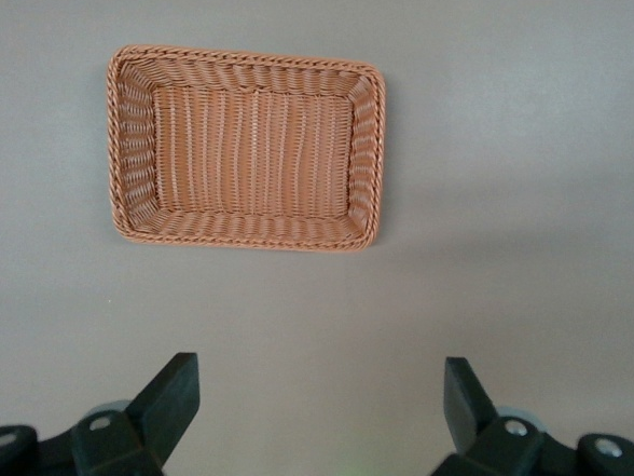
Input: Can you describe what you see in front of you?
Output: I see an empty, rectangular wicker basket in a reddish-brown colour, lying on a plain grey surface. Two black gripper fingers reach in from the bottom left and bottom right corners. Nothing else is on the surface.
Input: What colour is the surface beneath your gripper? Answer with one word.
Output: Grey
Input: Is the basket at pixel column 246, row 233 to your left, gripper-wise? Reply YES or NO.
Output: YES
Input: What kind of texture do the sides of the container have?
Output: A woven wicker texture
